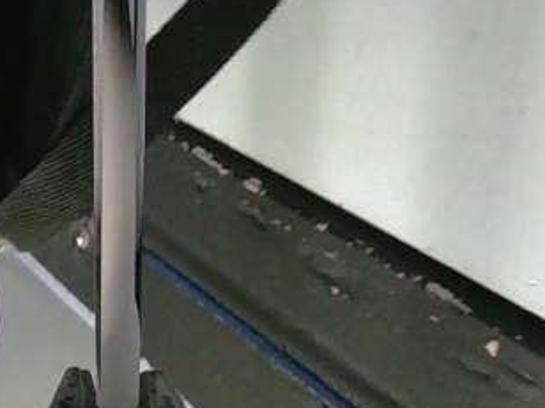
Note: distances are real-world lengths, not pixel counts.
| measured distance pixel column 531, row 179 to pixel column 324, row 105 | 6.5 cm |
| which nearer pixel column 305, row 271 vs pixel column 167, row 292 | pixel column 305, row 271 |
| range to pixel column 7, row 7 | 17.3 cm |
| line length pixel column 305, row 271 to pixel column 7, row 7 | 13.3 cm |
